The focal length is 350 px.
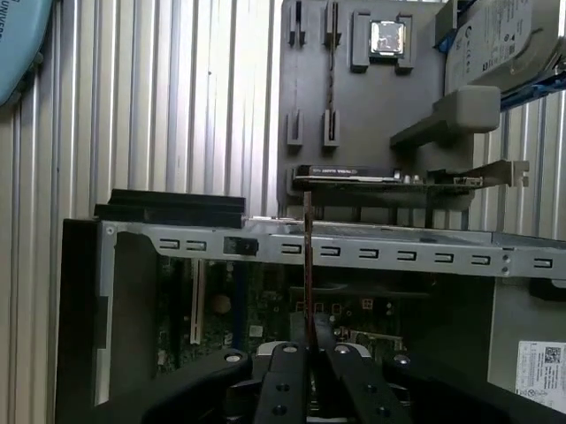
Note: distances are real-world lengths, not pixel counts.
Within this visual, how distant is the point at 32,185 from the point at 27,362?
0.187 m

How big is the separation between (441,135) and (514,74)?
0.065 meters

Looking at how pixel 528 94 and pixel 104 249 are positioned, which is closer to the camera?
pixel 104 249

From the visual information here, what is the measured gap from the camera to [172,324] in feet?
1.159

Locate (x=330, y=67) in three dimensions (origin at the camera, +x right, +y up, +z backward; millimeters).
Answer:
(48, 152, -356)

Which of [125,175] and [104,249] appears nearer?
[104,249]

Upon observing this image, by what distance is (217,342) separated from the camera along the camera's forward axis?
1.172 feet

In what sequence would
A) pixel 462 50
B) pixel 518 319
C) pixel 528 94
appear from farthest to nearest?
pixel 462 50 > pixel 528 94 > pixel 518 319

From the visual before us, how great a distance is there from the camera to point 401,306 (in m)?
0.361

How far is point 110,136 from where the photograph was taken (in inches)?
14.13

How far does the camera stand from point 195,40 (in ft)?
1.178

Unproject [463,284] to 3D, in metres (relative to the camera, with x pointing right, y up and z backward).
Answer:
(0.131, -0.050, -0.253)

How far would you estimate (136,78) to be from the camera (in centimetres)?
35.8

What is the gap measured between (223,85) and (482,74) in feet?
0.794

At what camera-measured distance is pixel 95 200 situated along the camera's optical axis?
36.0 cm

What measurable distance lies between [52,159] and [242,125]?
20.0cm

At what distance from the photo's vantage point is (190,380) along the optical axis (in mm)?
95

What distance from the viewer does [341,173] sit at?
0.290 metres

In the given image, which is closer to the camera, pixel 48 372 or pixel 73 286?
pixel 73 286

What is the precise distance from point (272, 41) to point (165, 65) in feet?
0.372

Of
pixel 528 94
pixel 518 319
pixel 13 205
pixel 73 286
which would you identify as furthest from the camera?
pixel 13 205

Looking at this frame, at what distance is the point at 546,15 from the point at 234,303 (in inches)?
13.41

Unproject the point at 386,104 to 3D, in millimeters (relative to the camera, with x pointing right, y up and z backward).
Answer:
(106, 115, -359)
